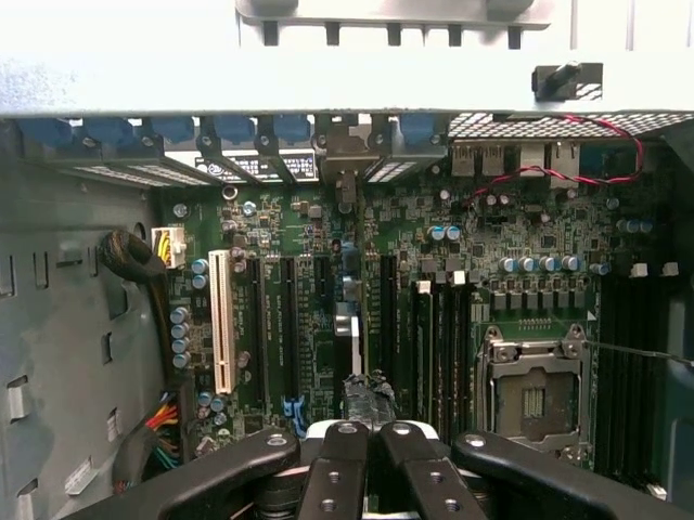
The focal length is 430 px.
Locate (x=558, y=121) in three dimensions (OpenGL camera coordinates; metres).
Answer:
(0.095, 0.064, -0.190)

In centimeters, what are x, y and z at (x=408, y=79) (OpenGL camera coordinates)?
(1.6, 4.9, -11.2)

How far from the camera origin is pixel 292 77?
11.1 centimetres

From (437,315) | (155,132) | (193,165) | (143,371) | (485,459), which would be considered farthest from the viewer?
(437,315)

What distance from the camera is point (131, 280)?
0.20 metres

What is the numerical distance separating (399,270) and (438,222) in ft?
0.13

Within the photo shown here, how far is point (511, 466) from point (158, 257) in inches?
7.70

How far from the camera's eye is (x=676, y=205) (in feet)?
0.88

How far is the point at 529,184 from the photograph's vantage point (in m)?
0.27

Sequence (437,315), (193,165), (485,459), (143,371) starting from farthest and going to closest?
(437,315) > (143,371) > (193,165) > (485,459)

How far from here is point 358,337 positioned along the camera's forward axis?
0.20 meters

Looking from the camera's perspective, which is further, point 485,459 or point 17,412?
point 17,412

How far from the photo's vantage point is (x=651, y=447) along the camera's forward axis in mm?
284

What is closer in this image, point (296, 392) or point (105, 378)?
point (105, 378)

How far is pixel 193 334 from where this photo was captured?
26.5 cm

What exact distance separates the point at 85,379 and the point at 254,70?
0.16 m

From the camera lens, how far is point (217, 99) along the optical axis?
0.363 feet

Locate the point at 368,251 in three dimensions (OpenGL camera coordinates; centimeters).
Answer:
(1.4, 0.8, -26.7)

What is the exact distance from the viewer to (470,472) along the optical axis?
95 mm

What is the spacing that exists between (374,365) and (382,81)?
0.642 feet

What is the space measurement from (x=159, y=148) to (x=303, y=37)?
6.47 inches

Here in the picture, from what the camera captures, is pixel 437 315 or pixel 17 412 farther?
pixel 437 315

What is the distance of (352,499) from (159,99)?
10.5cm
